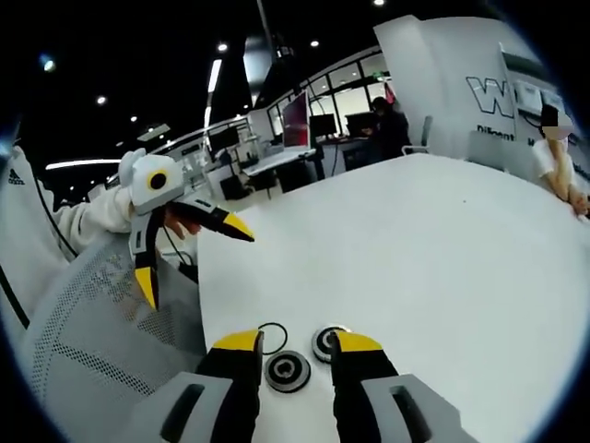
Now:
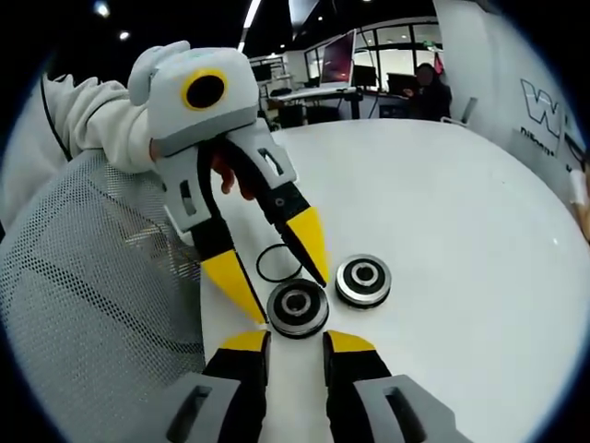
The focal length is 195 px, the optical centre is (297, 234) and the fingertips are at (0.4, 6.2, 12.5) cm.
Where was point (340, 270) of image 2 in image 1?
[314, 339]
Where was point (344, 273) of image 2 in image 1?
[317, 342]
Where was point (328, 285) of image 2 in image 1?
[308, 349]
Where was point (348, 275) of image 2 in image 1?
[320, 342]
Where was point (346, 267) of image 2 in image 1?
[319, 336]
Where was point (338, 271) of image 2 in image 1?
[313, 340]
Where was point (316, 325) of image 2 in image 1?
[301, 383]
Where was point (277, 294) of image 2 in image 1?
[270, 364]
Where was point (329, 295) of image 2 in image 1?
[309, 358]
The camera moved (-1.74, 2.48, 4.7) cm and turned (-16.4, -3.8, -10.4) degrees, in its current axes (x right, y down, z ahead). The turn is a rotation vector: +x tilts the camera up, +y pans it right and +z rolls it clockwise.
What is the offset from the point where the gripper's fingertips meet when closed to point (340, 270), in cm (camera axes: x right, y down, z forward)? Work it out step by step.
In image 1: (314, 339)
Lens distortion: large, but it has little effect on this depth
With the camera's turn undone = (314, 339) rotated by (16.4, 3.8, 10.4) degrees = (312, 278)
Shift in x = 312 - 340 = -28 px
Pixels from centre = 312 - 297 = 15 px
Depth = (focal length × move right - pixels from centre × move ahead) / shift = (195 × (-1.74) - 15 × 4.7) / (-28) = (-339.3 - 70.5) / (-28) = -409.8 / (-28) = 14.6 cm
Right of the camera = (x - centre x) × depth / focal length = (340 - 297) × 14.6 / 195 = 3.2 cm
Down from the camera = (y - centre y) × depth / focal length = (270 - 234) × 14.6 / 195 = 2.7 cm
Offset = (right, down, depth) - fingertips = (3.2, 2.7, 14.6) - (0.4, 6.2, 12.5) = (2.8, -3.5, 2.1) cm
If I closed now, would that point be between the fingertips? no
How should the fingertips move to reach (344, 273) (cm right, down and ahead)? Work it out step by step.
In image 1: (317, 342)
Lens distortion: large, but it has little effect on this depth
With the camera's turn undone = (317, 342) rotated by (16.4, 3.8, 10.4) degrees = (314, 281)
Shift in x = 314 - 344 = -30 px
Pixels from centre = 314 - 297 = 17 px
Depth = (focal length × move right - pixels from centre × move ahead) / shift = (195 × (-1.74) - 17 × 4.7) / (-30) = (-339.3 - 79.9) / (-30) = -419.2 / (-30) = 14.0 cm
Right of the camera ≈ 3.5 cm
Down from the camera ≈ 2.9 cm
Offset = (right, down, depth) - fingertips = (3.5, 2.9, 14.0) - (0.4, 6.2, 12.5) = (3.1, -3.3, 1.5) cm
If I closed now, would that point be between the fingertips? no
